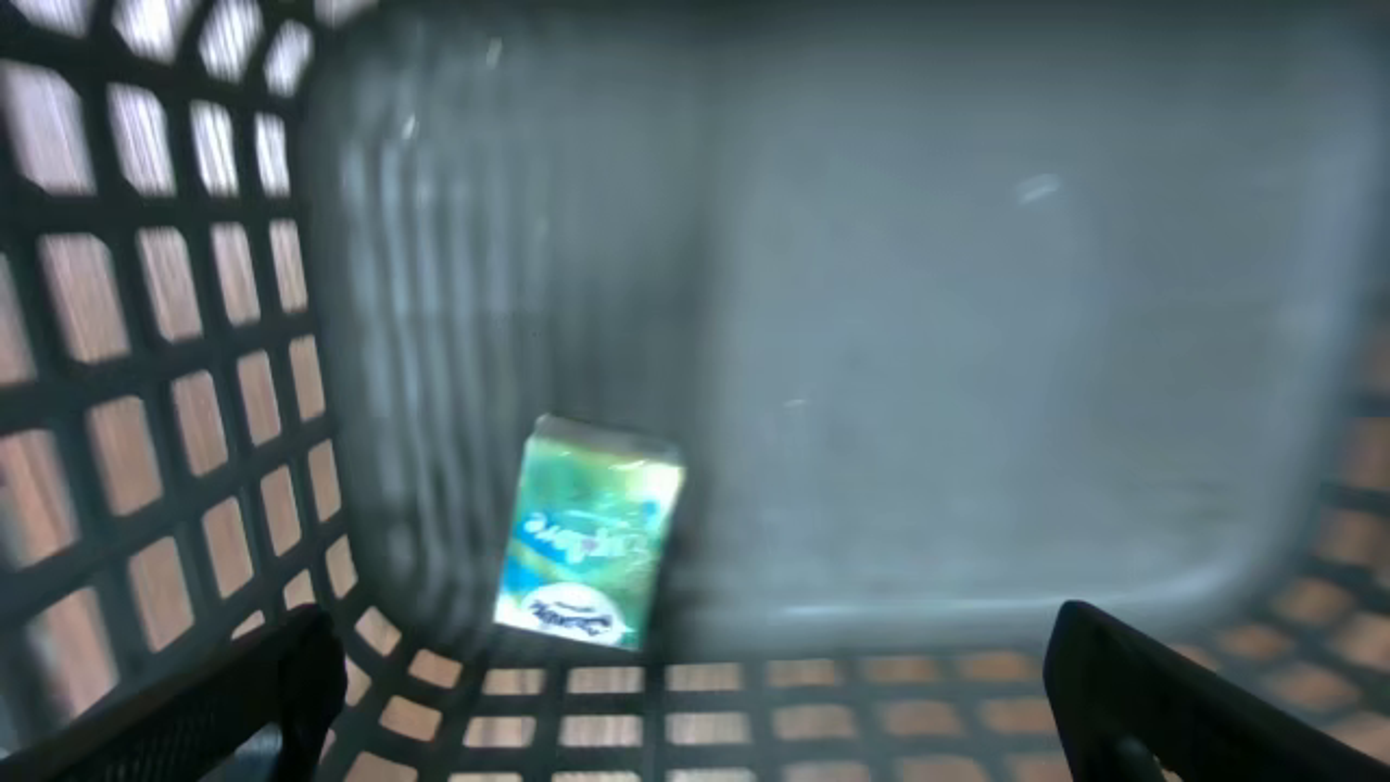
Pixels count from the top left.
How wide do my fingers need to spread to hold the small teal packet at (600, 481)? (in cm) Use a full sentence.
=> From the image, the width of the small teal packet at (600, 481) is estimated at 5.1 centimeters.
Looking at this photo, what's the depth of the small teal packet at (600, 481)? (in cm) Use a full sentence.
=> The depth at the small teal packet at (600, 481) is 23.3 centimeters.
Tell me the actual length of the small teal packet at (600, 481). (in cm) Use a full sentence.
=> Taking its longest dimension, the small teal packet at (600, 481) measures about 7.5 centimeters.
